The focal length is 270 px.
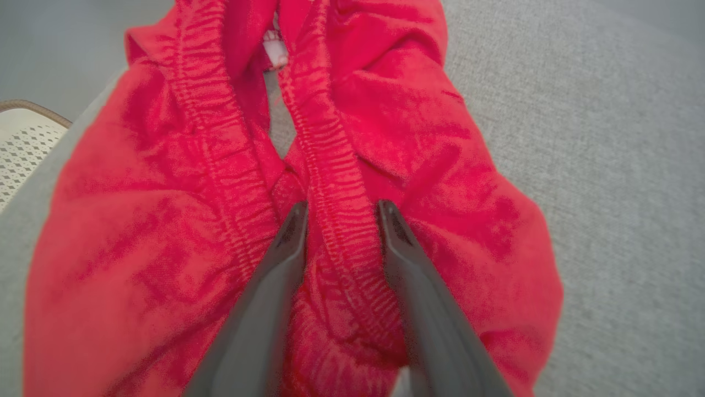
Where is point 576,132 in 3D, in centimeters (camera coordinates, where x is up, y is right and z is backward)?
(2.3, 8.6, -10.0)

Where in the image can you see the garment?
(165, 220)

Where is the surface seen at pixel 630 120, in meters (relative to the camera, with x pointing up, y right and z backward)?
(0.029, 0.110, -0.101)

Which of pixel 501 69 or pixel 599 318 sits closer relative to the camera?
pixel 599 318

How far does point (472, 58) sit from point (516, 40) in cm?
2.3

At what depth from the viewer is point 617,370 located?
7.4 cm

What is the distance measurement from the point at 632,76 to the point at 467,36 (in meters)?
0.073

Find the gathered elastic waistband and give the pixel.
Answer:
(336, 182)

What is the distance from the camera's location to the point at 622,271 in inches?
3.25

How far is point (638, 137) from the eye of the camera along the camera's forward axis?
3.86 inches

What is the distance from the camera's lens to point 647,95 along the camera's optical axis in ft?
0.345

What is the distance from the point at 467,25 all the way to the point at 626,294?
121 millimetres

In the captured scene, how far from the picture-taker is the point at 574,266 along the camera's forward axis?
8.6cm

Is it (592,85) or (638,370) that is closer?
(638,370)

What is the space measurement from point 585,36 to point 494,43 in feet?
0.149

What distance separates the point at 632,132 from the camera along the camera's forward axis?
99 millimetres

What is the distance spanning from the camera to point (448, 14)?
0.123m

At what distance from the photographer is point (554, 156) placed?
0.321ft
